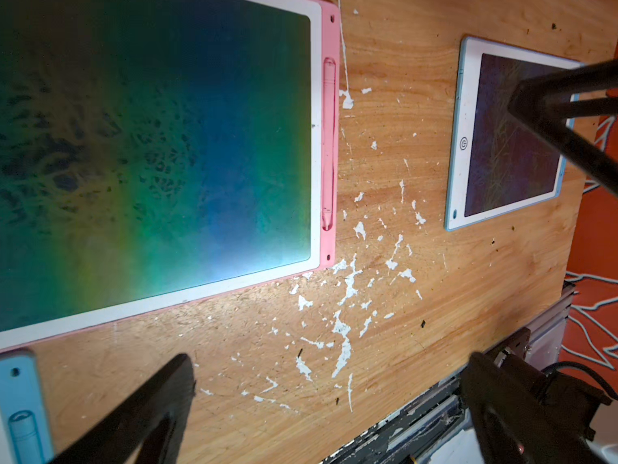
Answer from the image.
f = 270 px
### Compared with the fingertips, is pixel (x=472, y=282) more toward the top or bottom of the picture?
Pixel (x=472, y=282) is nearer the top of the picture than the fingertips.

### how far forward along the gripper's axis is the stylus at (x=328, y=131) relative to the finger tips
Close to 15.3 centimeters.

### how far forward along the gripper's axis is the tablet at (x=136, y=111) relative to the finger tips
Close to 9.5 centimeters.

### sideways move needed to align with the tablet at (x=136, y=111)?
Close to 10.5 centimeters left.

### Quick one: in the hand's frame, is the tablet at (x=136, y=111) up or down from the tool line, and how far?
Go 6.8 centimeters up.

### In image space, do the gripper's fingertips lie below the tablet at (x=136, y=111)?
Yes.

